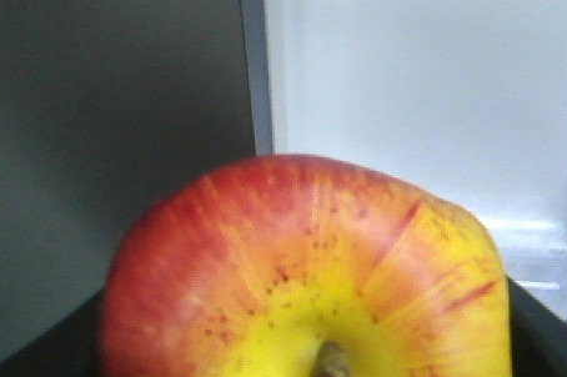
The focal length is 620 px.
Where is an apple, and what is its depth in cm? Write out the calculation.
Pixel: (307, 316)
Endpoints: (101, 317), (508, 317)
Span in the image = 508 - 101 = 407 px
Physical span ≈ 5.6 cm
Depth = focal length * physical span / span in the image = 620 * 5.6 / 407 = 8.5 cm
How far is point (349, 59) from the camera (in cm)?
45.6
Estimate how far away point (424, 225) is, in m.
0.09
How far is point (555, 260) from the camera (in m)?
0.54
